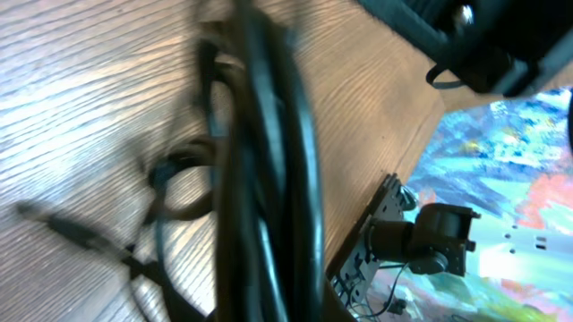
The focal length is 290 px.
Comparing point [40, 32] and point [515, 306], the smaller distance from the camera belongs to point [40, 32].
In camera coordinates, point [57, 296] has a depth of 229 millimetres.
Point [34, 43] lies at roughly 240 millimetres from the camera.
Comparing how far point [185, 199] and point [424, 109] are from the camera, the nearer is point [185, 199].
